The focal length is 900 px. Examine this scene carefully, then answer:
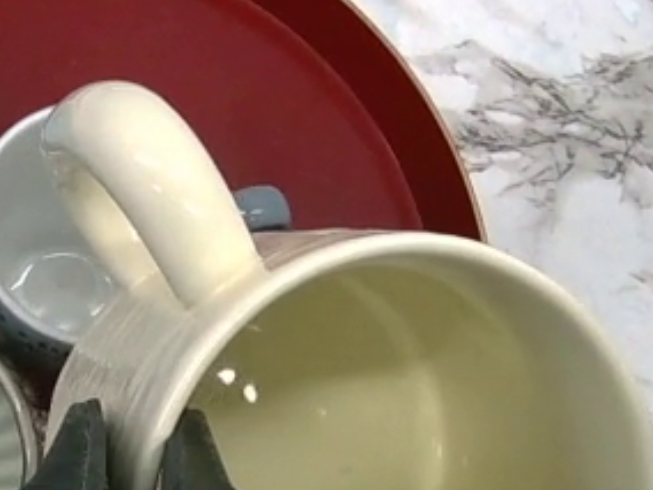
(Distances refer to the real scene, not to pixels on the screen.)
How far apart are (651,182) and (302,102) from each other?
0.560 ft

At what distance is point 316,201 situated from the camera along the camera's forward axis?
0.362 m

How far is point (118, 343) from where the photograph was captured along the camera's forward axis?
16.1 cm

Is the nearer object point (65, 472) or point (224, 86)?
point (65, 472)

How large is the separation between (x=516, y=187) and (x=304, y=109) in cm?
10.0

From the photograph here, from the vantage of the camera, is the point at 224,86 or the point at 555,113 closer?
the point at 224,86

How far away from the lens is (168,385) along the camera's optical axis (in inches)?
4.95

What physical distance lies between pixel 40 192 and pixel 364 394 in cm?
10.8

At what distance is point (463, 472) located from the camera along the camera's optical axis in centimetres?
19.0

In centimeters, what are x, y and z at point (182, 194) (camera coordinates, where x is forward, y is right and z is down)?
(13.6, -2.2, -0.8)

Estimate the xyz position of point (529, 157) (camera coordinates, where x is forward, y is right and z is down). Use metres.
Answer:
(0.414, 0.087, -0.037)

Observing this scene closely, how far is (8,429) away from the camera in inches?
10.48

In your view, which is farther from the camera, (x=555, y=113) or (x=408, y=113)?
(x=555, y=113)

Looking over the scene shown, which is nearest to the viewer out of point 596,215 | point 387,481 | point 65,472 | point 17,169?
point 65,472

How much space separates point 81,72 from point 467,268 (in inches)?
8.90

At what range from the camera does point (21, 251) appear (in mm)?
228

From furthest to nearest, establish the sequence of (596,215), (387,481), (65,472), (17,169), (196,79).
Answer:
(596,215) → (196,79) → (17,169) → (387,481) → (65,472)

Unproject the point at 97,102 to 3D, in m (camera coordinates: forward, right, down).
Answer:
(0.139, -0.036, -0.022)

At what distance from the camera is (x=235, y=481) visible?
18.1 cm

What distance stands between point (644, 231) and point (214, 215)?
1.075 feet

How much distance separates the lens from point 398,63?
1.198 ft

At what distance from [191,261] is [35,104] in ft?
0.714

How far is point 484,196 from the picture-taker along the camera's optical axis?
0.398 m
